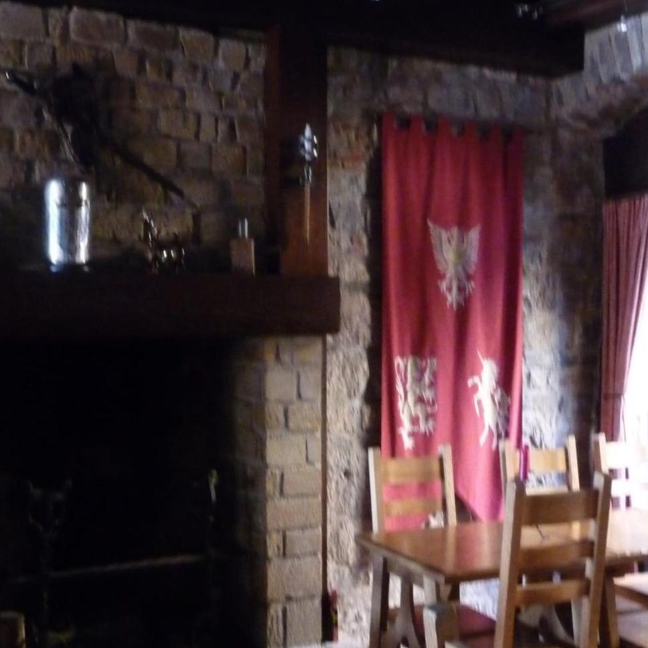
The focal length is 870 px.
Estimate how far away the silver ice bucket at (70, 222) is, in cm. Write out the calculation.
Opposite edges: (63, 175), (63, 267)
True span ~ 31.4 cm
Span in pixels = 267 - 175 = 92 px
Depth = focal length * true span / span in pixels = 870 * 31.4 / 92 = 296.9 cm
